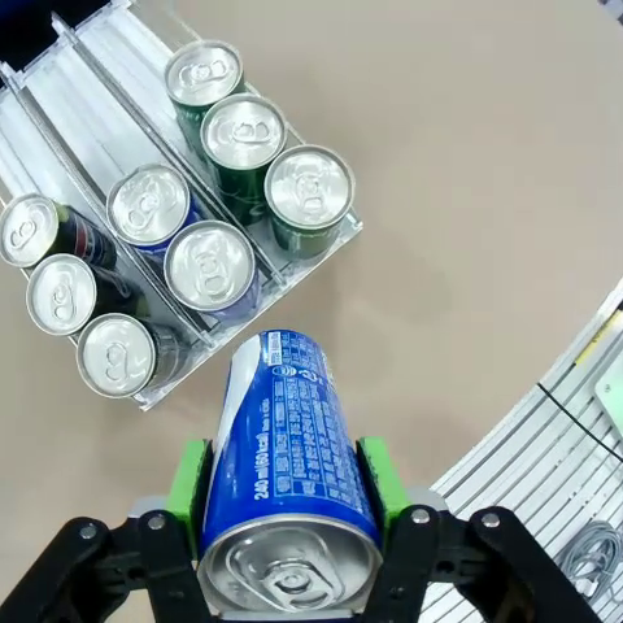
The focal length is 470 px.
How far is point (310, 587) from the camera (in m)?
0.10
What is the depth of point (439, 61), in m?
0.42
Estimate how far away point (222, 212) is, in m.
0.38
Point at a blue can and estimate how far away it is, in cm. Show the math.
Pixel: (151, 204)
Edges: (123, 239), (180, 176)
Apparent span = √((180 - 123)² + (239 - 176)²) = 85 px
True span ≈ 5.0 cm
Depth = focal length · true span / apparent span = 470 · 5.0 / 85 = 27.6 cm
